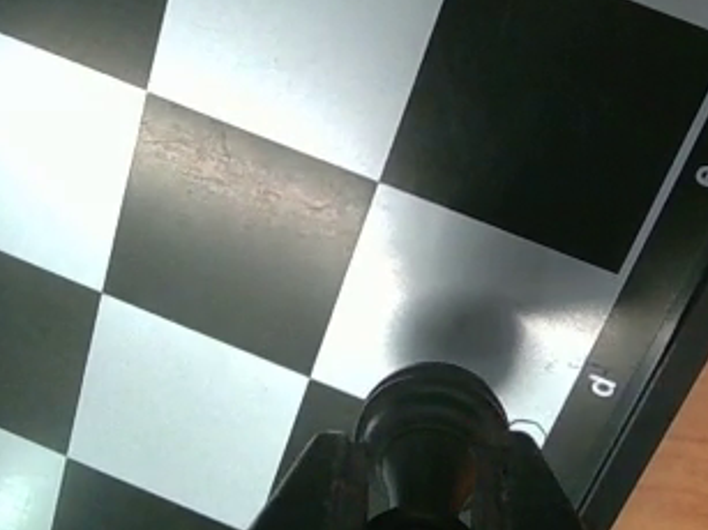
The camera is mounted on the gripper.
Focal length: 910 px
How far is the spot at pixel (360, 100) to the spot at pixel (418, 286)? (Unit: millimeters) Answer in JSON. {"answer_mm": 26}
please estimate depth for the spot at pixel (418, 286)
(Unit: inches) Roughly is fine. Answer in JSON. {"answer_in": 5}
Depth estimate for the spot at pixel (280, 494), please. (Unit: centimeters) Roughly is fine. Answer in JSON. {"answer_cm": 8}
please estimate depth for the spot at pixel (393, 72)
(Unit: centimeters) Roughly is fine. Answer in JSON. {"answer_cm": 11}
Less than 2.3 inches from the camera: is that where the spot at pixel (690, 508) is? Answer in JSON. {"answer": false}
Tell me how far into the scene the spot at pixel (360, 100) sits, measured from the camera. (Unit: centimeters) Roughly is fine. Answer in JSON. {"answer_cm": 11}
